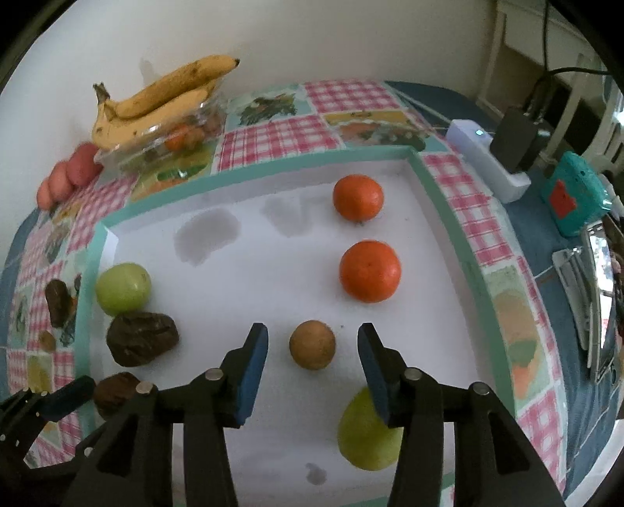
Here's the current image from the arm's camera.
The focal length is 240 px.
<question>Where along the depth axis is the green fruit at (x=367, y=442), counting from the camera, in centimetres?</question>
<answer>8.3 cm</answer>
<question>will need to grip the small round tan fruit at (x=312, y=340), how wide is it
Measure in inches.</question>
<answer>0.9 in</answer>
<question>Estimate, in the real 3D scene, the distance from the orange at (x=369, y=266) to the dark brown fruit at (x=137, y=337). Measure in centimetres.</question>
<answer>14.3 cm</answer>
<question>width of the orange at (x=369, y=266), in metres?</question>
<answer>0.034 m</answer>
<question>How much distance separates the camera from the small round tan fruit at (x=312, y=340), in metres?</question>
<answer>0.116 m</answer>
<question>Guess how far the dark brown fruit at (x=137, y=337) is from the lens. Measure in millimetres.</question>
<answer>114 mm</answer>
